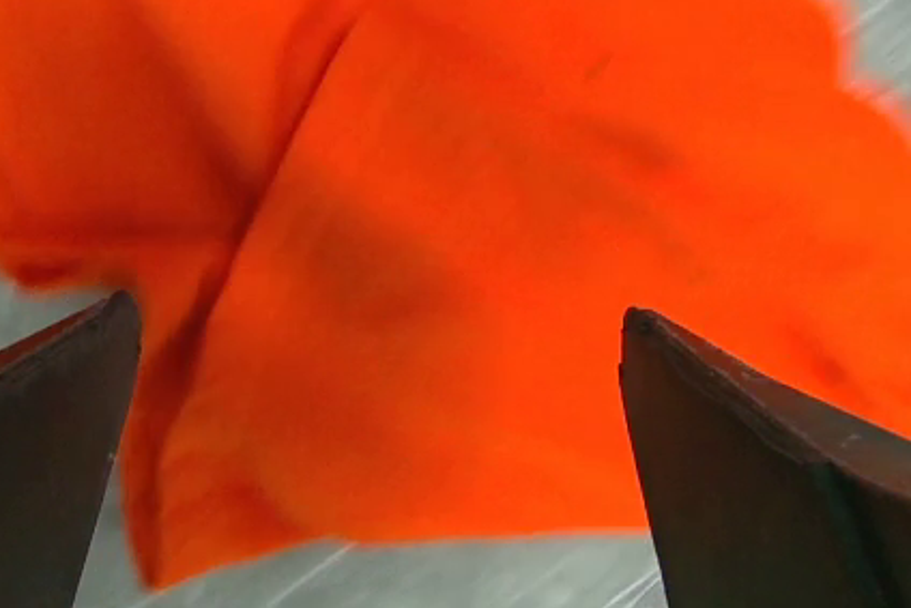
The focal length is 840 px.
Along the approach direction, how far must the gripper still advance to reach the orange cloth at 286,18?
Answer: Close to 0.098 metres.
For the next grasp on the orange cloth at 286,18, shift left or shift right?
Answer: Easy: left.
